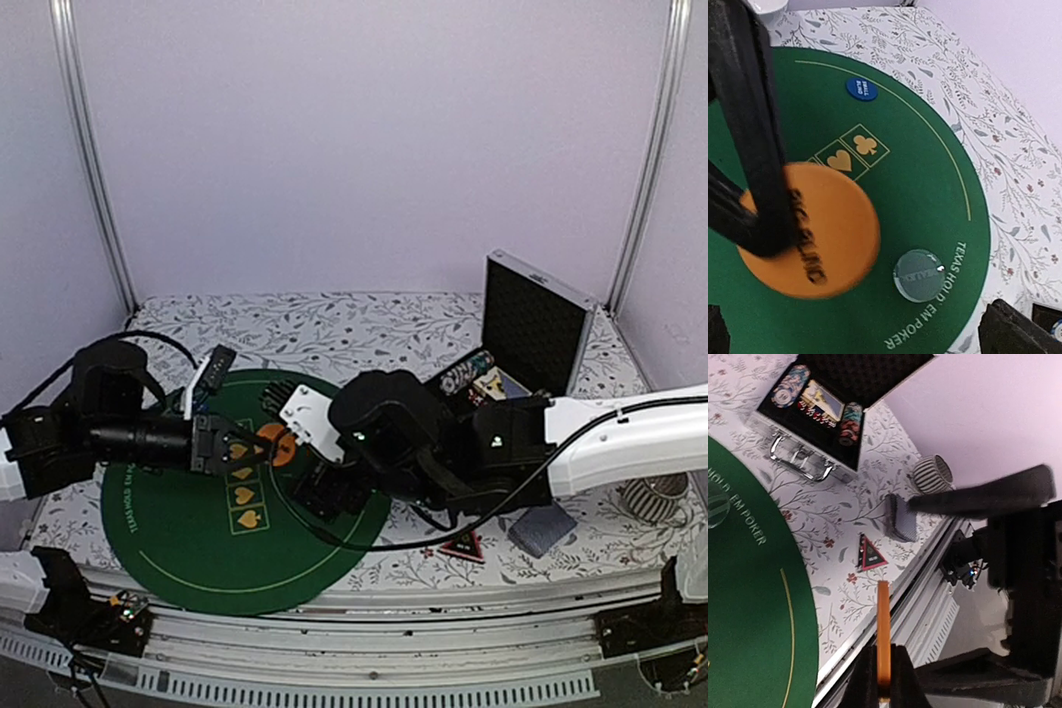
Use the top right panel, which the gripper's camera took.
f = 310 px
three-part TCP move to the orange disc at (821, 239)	left by 1.1 cm, up by 2.2 cm, forward by 1.7 cm
